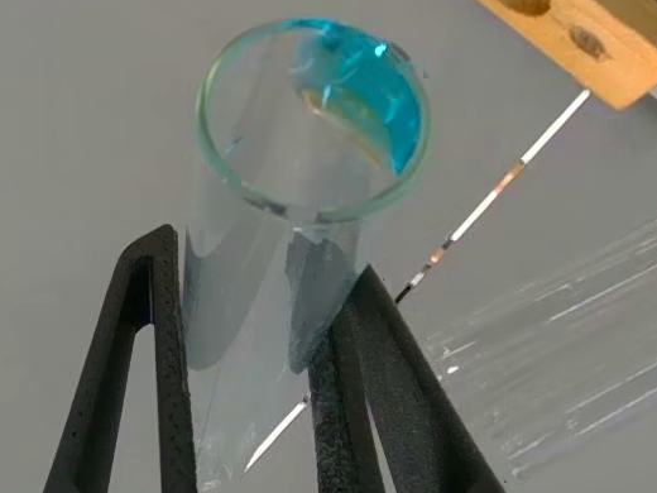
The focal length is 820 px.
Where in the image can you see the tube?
(313,120)

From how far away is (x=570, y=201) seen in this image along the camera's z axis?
0.422 meters

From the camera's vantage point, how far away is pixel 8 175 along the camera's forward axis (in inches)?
16.33

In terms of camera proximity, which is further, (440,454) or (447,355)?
(447,355)

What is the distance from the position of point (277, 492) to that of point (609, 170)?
0.739 feet

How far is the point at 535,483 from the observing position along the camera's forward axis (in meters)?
0.414

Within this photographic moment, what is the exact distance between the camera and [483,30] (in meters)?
0.426

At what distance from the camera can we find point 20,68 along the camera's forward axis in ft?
1.373

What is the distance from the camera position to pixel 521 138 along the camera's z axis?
42.3 cm

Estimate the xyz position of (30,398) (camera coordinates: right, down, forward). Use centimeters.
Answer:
(-15.8, 8.1, 41.0)

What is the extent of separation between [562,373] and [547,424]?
0.025m

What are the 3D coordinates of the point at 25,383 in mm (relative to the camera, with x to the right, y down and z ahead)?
(-160, 73, 410)

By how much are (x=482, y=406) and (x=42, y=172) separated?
0.831 feet

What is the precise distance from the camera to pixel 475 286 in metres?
0.419

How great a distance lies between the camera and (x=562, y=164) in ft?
1.388

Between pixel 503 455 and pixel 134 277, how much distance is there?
0.331 metres

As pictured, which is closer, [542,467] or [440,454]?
[440,454]
